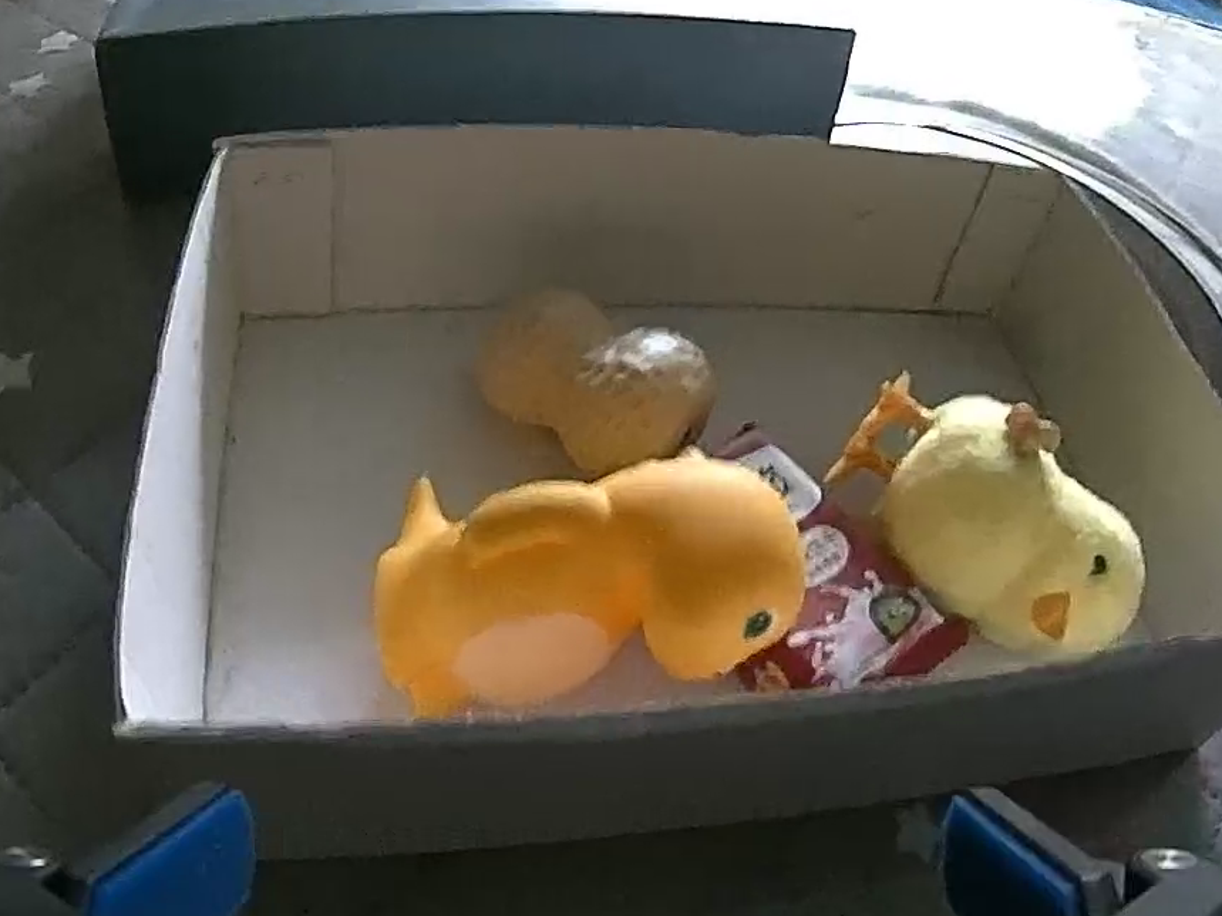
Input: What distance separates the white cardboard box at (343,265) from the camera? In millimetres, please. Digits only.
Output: 319
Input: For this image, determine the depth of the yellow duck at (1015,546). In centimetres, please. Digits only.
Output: 25.3
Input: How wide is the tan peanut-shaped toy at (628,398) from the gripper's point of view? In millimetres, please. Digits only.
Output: 37
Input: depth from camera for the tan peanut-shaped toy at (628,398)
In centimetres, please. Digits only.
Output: 27.3
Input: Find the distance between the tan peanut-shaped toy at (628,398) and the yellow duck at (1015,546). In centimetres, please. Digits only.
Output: 10.6
